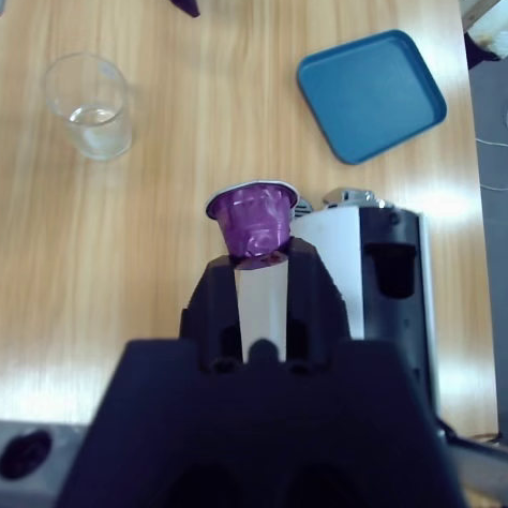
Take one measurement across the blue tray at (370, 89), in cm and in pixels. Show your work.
Actual span ~ 16.7 cm
Edges: (347, 44), (397, 144)
Span in pixels = sqrt((397 - 347)**2 + (144 - 44)**2) = 112 px
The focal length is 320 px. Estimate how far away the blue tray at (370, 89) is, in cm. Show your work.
Distance = focal length * actual span / span in pixels = 320 * 16.7 / 112 = 47.7 cm
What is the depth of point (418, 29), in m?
0.525
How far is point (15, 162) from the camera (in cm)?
33.6
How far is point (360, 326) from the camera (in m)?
0.192
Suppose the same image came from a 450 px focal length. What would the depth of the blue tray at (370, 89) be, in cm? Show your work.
Distance = focal length * actual span / span in pixels = 450 * 16.7 / 112 = 67.1 cm
